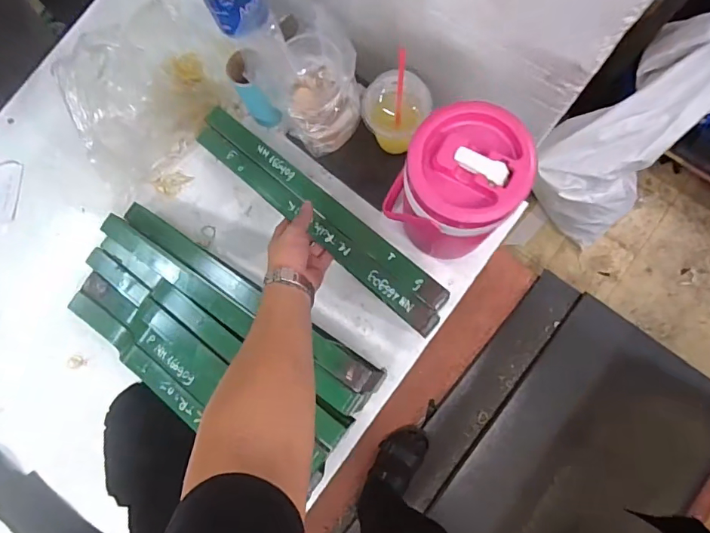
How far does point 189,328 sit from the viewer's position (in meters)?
0.648

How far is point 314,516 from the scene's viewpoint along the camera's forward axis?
125.8 centimetres

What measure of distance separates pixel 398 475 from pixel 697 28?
127.2cm

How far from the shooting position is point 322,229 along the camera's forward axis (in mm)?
642

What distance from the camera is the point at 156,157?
0.730 metres

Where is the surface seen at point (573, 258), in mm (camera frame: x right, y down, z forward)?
(695, -25, 1435)

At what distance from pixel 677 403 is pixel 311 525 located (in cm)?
104.6

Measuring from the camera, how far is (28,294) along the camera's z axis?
31.48 inches

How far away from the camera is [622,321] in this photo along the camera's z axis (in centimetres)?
120.6

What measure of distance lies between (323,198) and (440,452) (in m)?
0.900

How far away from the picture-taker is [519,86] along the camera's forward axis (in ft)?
2.297

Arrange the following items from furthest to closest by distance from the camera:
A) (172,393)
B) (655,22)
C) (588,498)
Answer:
(588,498)
(655,22)
(172,393)

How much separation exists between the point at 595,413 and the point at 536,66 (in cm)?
95.1

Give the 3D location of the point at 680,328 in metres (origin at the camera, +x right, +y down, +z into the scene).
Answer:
(1.001, 0.191, 1.388)

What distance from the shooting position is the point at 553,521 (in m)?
1.162

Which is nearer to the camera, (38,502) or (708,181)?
(38,502)

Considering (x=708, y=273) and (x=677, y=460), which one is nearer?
(x=677, y=460)

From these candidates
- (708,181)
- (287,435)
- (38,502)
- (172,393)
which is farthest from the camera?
(708,181)

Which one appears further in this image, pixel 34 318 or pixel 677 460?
pixel 677 460

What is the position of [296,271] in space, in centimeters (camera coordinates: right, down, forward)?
(-7.0, 0.6, 53.8)

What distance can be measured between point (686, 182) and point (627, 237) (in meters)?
0.255

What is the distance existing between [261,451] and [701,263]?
1.586 meters

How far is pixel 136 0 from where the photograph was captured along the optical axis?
76.7cm
